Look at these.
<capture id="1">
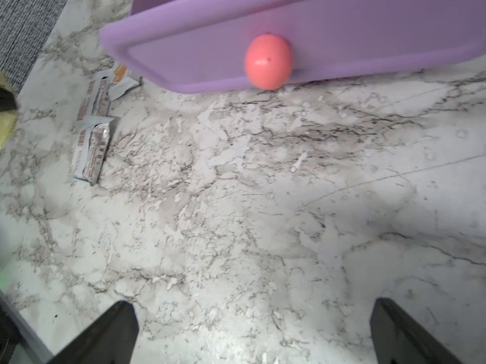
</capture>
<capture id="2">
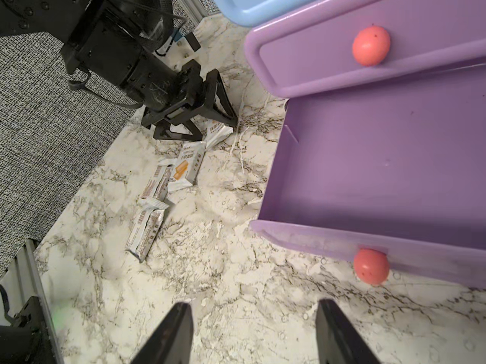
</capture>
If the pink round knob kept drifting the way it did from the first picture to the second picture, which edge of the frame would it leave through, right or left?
right
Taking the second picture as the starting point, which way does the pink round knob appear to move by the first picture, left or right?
left
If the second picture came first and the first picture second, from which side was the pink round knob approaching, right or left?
right
